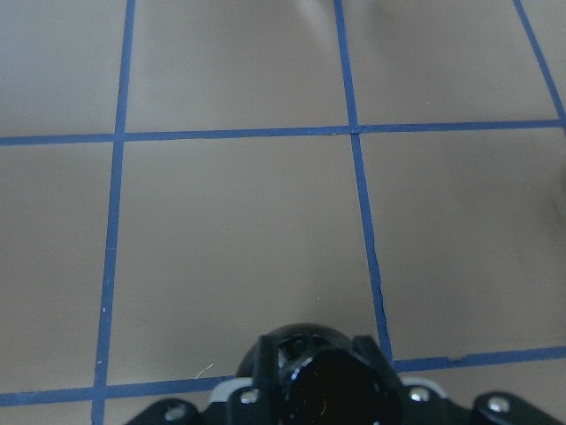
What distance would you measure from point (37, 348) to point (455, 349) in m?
0.36

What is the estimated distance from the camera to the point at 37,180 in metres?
0.40

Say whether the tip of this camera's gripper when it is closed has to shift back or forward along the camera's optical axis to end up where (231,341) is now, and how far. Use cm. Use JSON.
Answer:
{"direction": "forward", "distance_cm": 19.4}

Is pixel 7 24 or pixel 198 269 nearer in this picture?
pixel 198 269

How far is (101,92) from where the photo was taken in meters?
0.44

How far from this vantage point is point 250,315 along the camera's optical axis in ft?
1.19

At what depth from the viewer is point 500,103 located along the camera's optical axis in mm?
464

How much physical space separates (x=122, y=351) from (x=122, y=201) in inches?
5.43

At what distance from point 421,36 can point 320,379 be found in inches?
18.04

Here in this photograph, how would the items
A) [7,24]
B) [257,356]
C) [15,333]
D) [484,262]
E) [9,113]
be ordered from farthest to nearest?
[7,24] > [9,113] > [484,262] > [15,333] > [257,356]

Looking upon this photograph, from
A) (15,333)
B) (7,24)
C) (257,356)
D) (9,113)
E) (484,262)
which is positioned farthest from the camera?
(7,24)

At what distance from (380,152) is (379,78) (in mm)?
96

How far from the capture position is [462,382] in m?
0.35

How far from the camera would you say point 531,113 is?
46.2 centimetres

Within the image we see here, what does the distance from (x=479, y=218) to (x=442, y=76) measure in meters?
0.17

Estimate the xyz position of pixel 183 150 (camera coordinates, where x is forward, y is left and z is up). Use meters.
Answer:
(0.419, 0.106, 0.062)

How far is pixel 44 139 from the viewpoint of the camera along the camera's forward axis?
413 mm

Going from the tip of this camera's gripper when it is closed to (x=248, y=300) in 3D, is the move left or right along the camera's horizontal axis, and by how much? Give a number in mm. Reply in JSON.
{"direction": "left", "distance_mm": 47}

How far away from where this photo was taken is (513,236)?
406 millimetres

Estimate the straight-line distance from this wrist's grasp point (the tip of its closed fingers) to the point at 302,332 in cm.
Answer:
5.1

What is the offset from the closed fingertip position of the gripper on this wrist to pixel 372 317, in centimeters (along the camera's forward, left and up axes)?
(20.9, -6.6, -3.7)

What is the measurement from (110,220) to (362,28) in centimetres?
35.9

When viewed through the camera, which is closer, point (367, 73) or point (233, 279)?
point (233, 279)

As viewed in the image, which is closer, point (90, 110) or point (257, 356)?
point (257, 356)

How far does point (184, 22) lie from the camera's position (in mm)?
479

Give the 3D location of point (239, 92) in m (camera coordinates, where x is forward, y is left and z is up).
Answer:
(0.448, 0.052, 0.130)

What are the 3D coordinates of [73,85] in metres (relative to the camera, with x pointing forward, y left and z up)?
(0.439, 0.229, 0.136)
